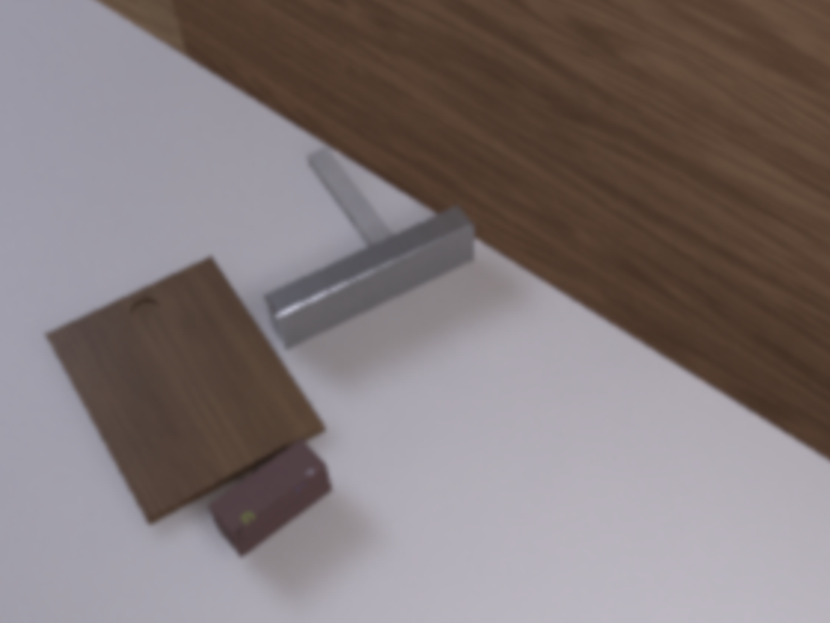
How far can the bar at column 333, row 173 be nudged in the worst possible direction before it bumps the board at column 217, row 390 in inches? 3.8 inches.
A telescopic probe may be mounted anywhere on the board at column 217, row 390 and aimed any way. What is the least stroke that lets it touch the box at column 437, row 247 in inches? 0.3 inches.
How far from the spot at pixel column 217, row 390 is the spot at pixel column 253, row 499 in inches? 4.0 inches.
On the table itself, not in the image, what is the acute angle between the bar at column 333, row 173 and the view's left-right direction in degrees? 60 deg.
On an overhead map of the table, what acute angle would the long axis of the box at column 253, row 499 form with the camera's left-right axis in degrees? 39 deg.
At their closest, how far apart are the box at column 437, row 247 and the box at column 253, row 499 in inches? 3.5 inches.
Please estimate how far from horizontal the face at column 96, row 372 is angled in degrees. 0 deg.
